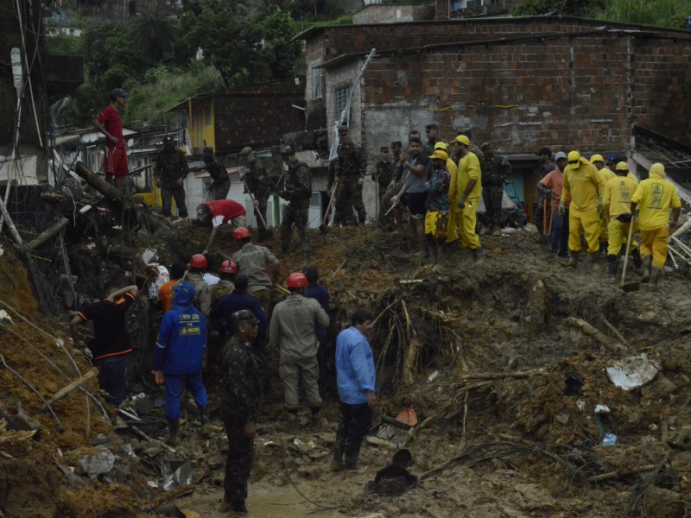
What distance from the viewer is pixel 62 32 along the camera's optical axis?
200 feet

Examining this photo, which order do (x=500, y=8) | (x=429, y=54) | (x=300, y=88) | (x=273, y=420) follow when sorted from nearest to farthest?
(x=273, y=420) < (x=429, y=54) < (x=300, y=88) < (x=500, y=8)

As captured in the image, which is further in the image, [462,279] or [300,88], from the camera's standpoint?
[300,88]

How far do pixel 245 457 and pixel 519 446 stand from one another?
3.04m

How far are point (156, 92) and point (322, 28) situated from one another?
1058 inches

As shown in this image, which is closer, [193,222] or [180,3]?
[193,222]

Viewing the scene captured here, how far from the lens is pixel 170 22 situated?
58.1 metres

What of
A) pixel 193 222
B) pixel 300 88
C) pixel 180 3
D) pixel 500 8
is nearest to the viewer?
pixel 193 222

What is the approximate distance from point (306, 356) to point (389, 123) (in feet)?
38.1

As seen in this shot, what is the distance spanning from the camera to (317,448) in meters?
10.6

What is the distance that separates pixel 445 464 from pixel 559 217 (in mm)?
5585

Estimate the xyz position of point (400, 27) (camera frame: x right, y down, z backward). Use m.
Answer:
(1.54, -6.53, -25.80)

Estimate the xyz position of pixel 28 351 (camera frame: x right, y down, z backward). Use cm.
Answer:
(-303, 89, -875)

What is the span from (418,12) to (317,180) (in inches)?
1088

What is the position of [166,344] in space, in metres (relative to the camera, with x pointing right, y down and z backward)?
(-2.00, 0.95, -10.21)

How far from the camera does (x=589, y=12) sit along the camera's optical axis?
3700 centimetres

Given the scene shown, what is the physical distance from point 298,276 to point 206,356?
2.10 metres

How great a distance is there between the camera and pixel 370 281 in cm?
1329

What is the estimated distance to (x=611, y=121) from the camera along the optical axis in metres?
22.6

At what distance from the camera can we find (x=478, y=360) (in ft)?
39.2

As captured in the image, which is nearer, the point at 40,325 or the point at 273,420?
the point at 40,325

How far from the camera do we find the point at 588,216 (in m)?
13.1

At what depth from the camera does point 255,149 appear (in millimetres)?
32062
